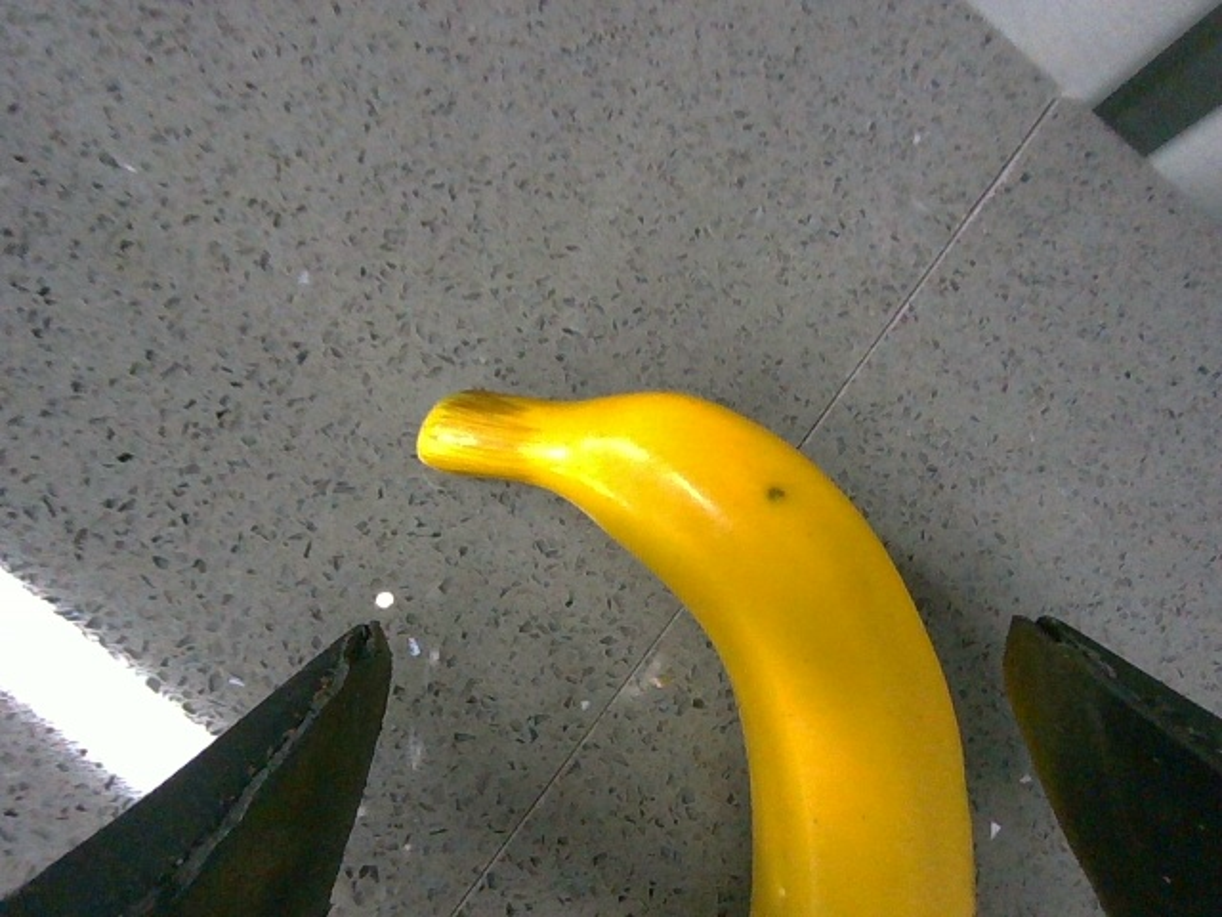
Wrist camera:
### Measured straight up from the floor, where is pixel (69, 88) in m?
Around 0.000 m.

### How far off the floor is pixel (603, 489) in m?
Around 0.025 m.

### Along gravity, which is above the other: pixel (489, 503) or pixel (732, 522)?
Pixel (732, 522).

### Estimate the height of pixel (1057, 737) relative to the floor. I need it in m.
Around 0.081 m.

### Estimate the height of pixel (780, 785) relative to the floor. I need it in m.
Around 0.029 m.

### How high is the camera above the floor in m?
Around 0.164 m.

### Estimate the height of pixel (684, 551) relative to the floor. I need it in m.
Around 0.029 m.

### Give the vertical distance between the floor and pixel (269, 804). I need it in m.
Around 0.083 m.

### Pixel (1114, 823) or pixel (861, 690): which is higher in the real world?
Pixel (1114, 823).

